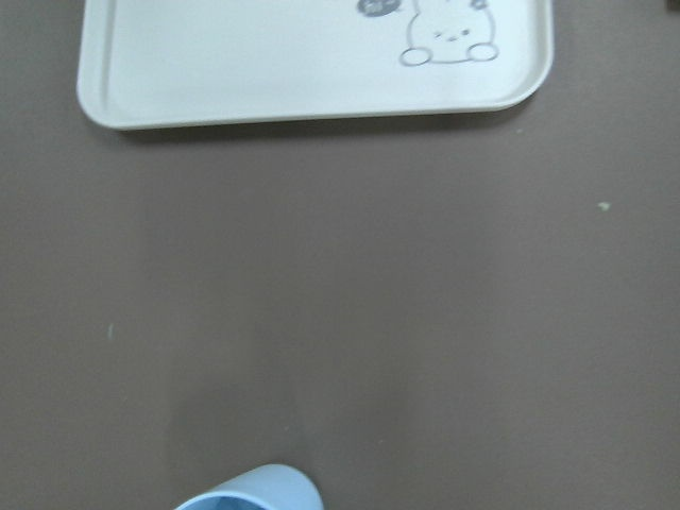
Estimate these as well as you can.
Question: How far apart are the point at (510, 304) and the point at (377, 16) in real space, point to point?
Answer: 19.9 cm

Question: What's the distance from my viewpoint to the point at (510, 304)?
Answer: 27.9 cm

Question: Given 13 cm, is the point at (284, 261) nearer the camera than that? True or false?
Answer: False

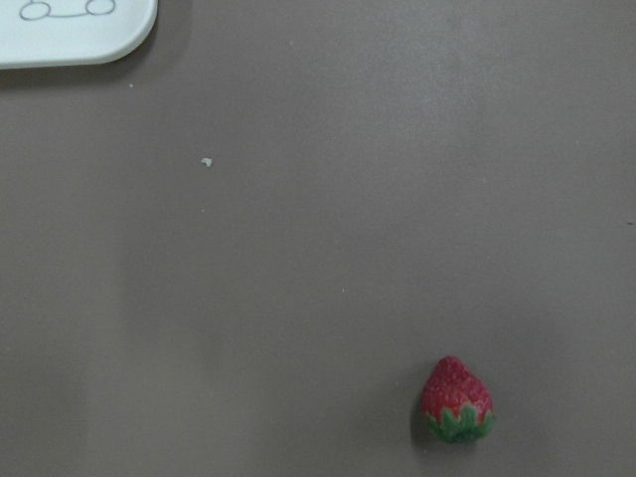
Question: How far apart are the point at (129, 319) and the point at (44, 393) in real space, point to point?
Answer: 5.9 cm

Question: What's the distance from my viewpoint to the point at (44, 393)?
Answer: 24.1 cm

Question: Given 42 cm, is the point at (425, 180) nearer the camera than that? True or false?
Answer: True

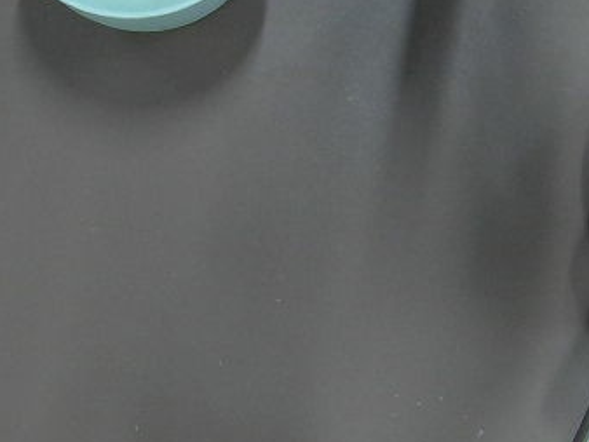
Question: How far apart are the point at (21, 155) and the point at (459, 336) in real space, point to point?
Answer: 25.0 cm

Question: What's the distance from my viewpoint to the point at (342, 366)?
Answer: 40.3 cm

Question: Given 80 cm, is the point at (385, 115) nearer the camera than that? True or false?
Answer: True

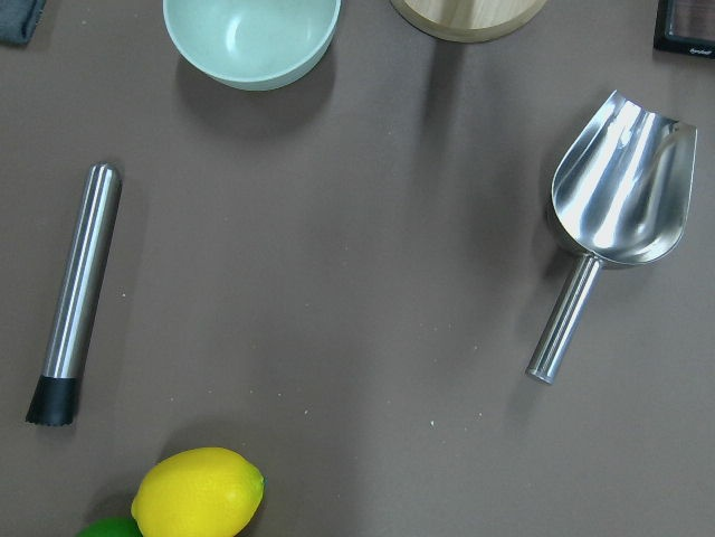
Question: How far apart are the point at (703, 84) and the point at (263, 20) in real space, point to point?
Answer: 36.6 cm

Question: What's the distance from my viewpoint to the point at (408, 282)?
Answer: 40.8 cm

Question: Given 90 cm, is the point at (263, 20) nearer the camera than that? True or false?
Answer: True

